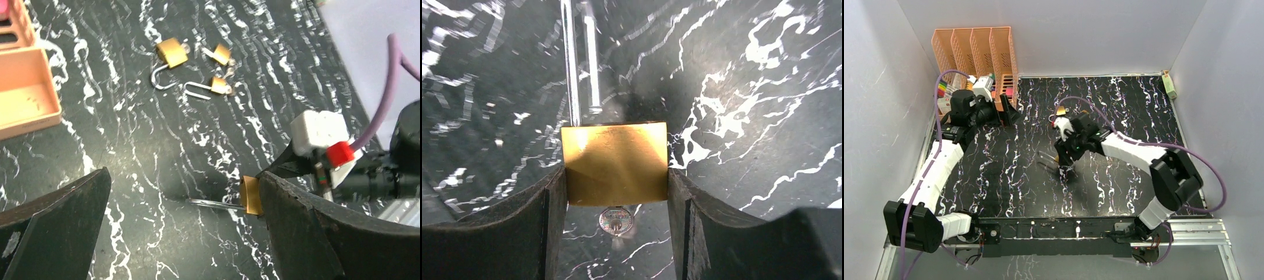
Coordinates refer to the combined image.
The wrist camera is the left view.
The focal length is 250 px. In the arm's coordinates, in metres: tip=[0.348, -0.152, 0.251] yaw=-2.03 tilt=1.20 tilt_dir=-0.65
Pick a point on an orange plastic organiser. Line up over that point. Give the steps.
Orange plastic organiser: pixel (1, 99)
Spot straight below the gripper: (110, 195)
Gap right in the picture ≈ -0.146 m
Gap up in the picture ≈ 0.115 m
Picture right, in the arm's axes = (cos(yaw), sin(yaw)) = (cos(-2.03), sin(-2.03)) = (-0.443, -0.896)
Picture up, in the arm's axes = (-sin(yaw), cos(yaw)) = (0.896, -0.443)
Move = gap right × picture right + gap up × picture up = -0.146 × (-0.443, -0.896) + 0.115 × (0.896, -0.443) = (0.168, 0.080) m
Target = tip + move = (0.348, -0.152) + (0.168, 0.080) = (0.516, -0.072) m
Length of the move = √(0.168² + 0.080²) = 0.186 m
Already lined up (within 0.02 m)? 0.186 ≥ 0.02, so no
